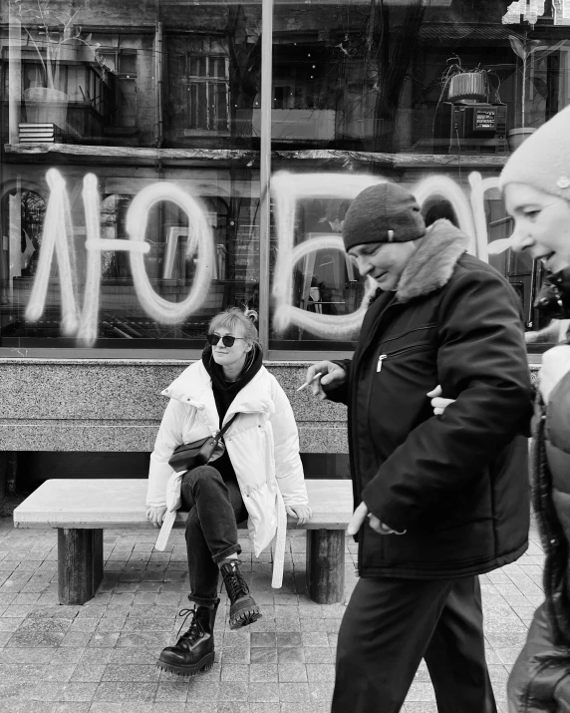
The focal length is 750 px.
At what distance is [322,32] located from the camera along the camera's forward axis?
538cm

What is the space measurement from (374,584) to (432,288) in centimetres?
87

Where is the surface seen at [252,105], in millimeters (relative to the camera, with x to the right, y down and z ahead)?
(-230, -1784, 5348)

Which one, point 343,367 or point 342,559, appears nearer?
point 343,367

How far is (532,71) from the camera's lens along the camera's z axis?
17.8 ft

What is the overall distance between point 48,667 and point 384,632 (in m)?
1.80

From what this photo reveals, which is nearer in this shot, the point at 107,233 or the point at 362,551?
the point at 362,551

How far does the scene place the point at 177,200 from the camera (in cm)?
539

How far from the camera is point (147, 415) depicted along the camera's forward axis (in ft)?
17.1

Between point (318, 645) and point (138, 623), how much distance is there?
0.91 meters

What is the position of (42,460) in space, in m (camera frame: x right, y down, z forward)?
(-1.88, 0.80, 5.82)

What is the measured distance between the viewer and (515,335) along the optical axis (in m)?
1.97

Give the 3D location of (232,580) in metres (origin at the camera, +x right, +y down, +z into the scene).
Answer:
(-0.23, 0.99, 3.31)

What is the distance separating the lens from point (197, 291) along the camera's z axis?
5.43 meters

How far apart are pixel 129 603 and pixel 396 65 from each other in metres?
4.07

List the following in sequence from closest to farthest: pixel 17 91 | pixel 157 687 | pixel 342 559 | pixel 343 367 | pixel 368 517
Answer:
pixel 368 517 → pixel 343 367 → pixel 157 687 → pixel 342 559 → pixel 17 91

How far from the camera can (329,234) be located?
5.44 m

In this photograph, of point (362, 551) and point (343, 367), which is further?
point (343, 367)

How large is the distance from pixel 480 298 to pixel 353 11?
4086 millimetres

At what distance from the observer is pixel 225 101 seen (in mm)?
5371

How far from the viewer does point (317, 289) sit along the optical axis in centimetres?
546

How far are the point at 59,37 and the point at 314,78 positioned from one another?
1.83 m

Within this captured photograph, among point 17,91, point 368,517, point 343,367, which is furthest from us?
point 17,91
